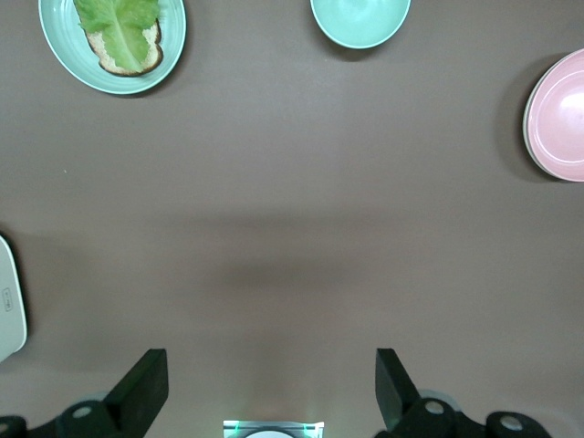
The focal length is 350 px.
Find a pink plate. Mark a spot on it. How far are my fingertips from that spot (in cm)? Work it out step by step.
Where the fingertips would meet: pixel (272, 356), depth ≈ 16.4 cm
Pink plate: pixel (554, 118), depth ≈ 54.6 cm
Forward = object depth - fingertip depth = 54.6 - 16.4 = 38.2 cm
Right of the fingertips ≈ 41.5 cm
Down from the fingertips ≈ -22.6 cm
Total distance = √(forward² + right² + down²) = √(38.2² + 41.5² + (-22.6)²) = 60.8 cm
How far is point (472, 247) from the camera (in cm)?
60.6
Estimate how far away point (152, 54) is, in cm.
50.6
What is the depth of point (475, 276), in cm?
62.0
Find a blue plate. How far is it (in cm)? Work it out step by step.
Position in the image: (356, 23)
Edge pixels: (318, 24), (401, 24)
Size in pixels = 401 - 318 = 83 px
Actual size ≈ 11.1 cm
Distance from the camera = focal length · actual size / size in pixels = 350 · 11.1 / 83 = 46.8 cm
